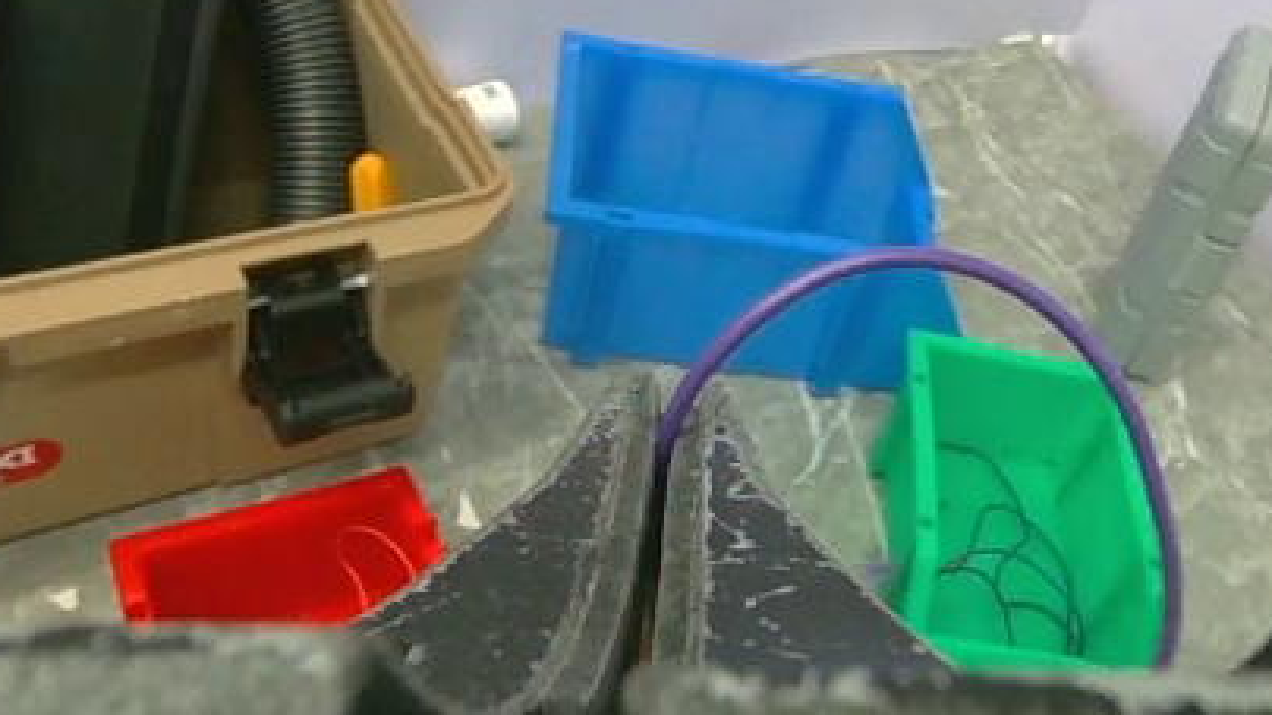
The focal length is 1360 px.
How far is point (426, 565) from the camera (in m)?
0.553
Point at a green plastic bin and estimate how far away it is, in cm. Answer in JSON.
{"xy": [1002, 464], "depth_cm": 75.3}
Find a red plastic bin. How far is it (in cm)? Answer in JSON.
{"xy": [300, 559], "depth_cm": 56.6}
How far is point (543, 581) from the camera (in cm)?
8.9
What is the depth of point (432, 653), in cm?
7.6
